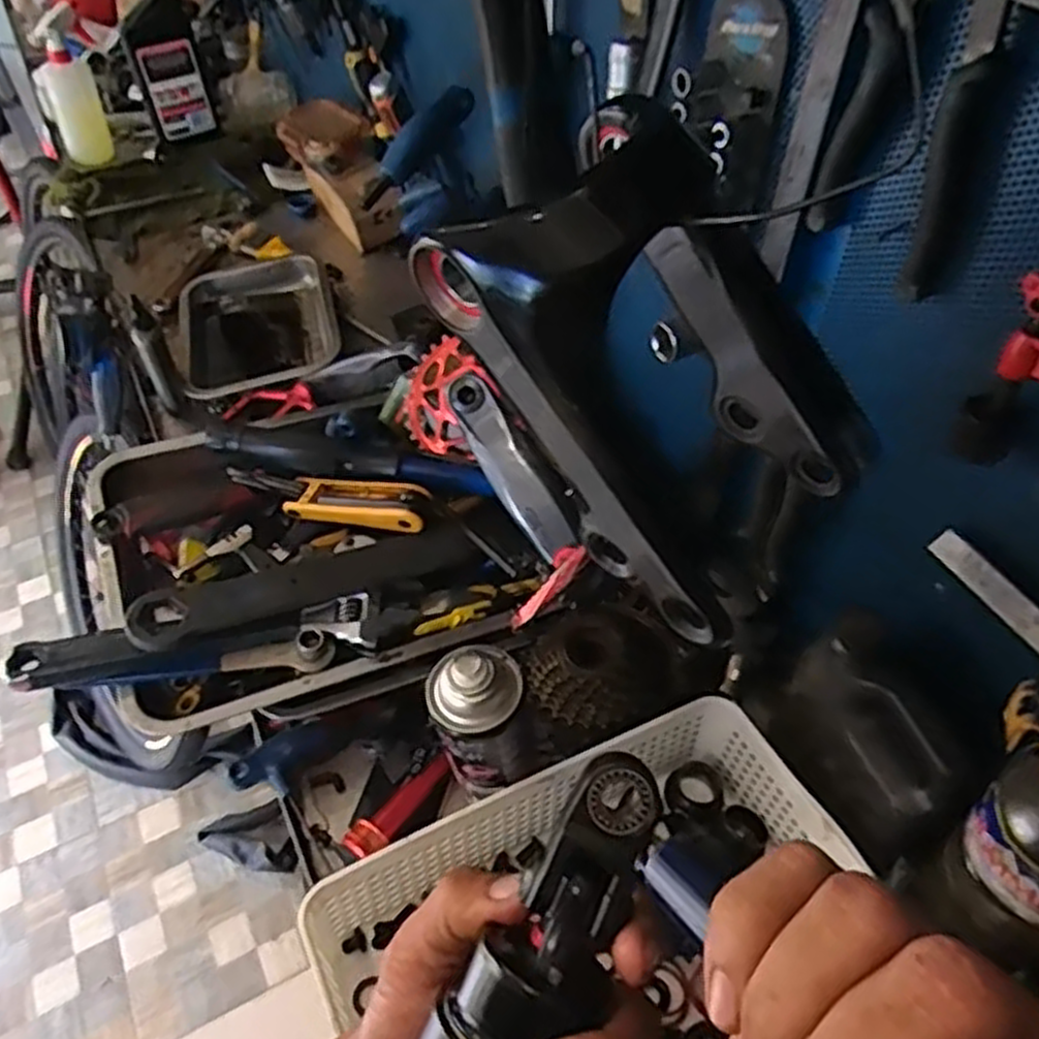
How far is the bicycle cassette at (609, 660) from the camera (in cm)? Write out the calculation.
Endpoints: (524, 667), (675, 667)
Actual span ≈ 11.1 cm
Span in pixels = 675 - 524 = 151 px
Focal length ≈ 820 px
Distance from the camera = focal length * actual span / span in pixels = 820 * 11.1 / 151 = 60.3 cm
